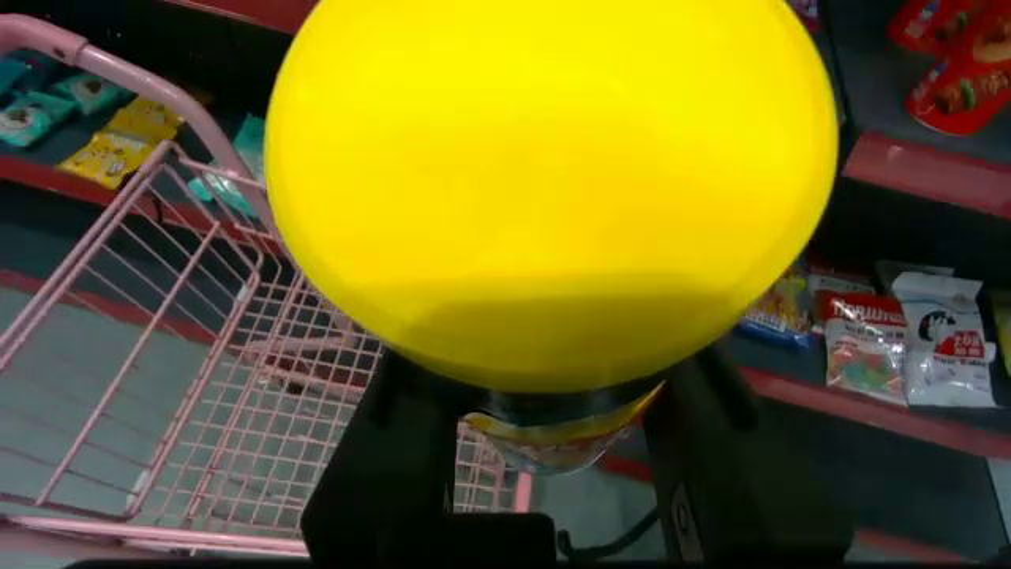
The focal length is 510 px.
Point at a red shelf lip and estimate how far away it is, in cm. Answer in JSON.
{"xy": [945, 176], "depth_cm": 45.1}
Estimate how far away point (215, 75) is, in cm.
96.5
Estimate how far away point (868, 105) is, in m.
0.476
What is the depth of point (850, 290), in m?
0.871
